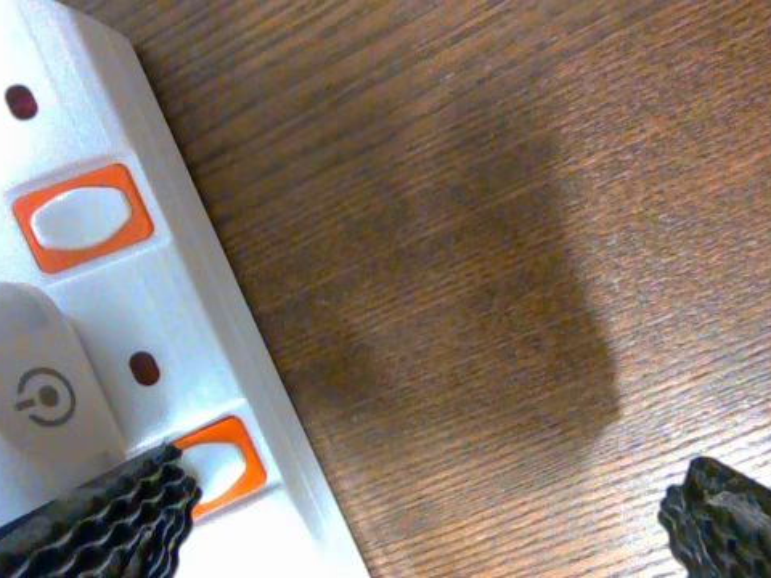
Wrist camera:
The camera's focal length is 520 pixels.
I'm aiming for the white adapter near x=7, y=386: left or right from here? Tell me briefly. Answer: Left for the white adapter near x=7, y=386.
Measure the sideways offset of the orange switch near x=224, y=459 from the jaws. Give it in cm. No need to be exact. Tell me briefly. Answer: 4 centimetres to the left.
